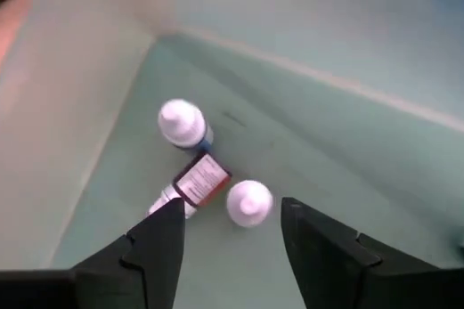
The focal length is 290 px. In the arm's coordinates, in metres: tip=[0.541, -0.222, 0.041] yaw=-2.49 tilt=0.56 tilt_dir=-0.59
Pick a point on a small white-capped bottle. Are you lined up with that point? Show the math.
Small white-capped bottle: pixel (250, 198)
Where the gripper would land: (234, 208)
Error right in the image ≈ 0.006 m
Error up in the image ≈ 0.003 m
Image right, in the arm's axes = (cos(yaw), sin(yaw)) = (cos(-2.49), sin(-2.49)) = (-0.795, -0.606)
Image up, in the arm's axes = (-sin(yaw), cos(yaw)) = (0.606, -0.795)
Move = error right × image right + error up × image up = 0.006 × (-0.795, -0.606) + 0.003 × (0.606, -0.795) = (-0.003, -0.006) m
Goal = tip + move = (0.541, -0.222) + (-0.003, -0.006) = (0.538, -0.228) m
Length of the move = √((-0.003)² + (-0.006)²) = 0.007 m
Lined up (within 0.02 m)? 0.007 < 0.02, so yes
